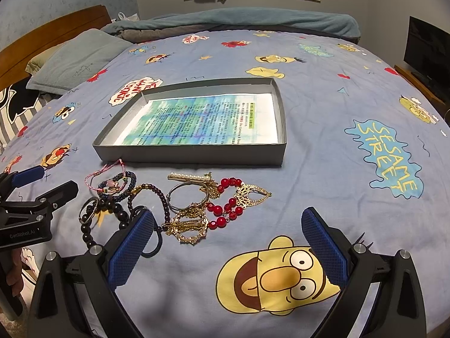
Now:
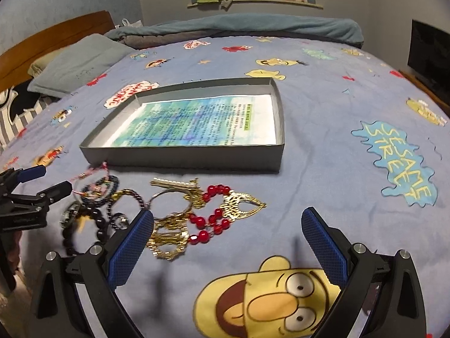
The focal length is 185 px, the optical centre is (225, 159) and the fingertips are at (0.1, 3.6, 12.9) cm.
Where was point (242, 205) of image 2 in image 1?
[252, 195]
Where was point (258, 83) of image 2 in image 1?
[260, 82]
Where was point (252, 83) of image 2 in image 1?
[254, 83]
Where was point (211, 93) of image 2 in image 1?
[215, 91]
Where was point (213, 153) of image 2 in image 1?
[223, 151]
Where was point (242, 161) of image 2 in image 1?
[250, 157]
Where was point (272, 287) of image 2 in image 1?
[279, 262]
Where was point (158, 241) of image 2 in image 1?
[181, 228]
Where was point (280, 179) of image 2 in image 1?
[282, 172]
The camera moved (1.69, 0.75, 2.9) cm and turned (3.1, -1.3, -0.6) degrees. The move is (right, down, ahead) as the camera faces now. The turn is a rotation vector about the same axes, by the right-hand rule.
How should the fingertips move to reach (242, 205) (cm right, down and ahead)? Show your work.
Same point in image 1: (252, 195)
Lens distortion: small
With the camera's turn undone = (252, 195) rotated by (-3.1, 1.3, 0.6) degrees = (256, 206)
Shift in x = 256 - 242 = 14 px
Pixels from centre = 256 - 225 = 31 px
Depth = (focal length * move right - pixels from centre * move ahead) / shift = (185 * 1.69 - 31 * 2.9) / 14 = (312.65 - 89.9) / 14 = 222.75 / 14 = 15.9 cm
Right of the camera: about 1.5 cm
Down from the camera: about 4.1 cm
Offset = (right, down, depth) - fingertips = (1.5, 4.1, 15.9) - (0.1, 3.6, 12.9) = (1.4, 0.5, 3.0) cm
Between the fingers? no
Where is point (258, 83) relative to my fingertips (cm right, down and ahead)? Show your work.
Same point in image 1: (260, 82)
Lens distortion: too large to triangulate
Depth: about 30.5 cm
Right of the camera: about 5.8 cm
Down from the camera: about -13.6 cm
Offset = (right, down, depth) - fingertips = (5.8, -13.6, 30.5) - (0.1, 3.6, 12.9) = (5.7, -17.2, 17.6) cm
Between the fingers? no
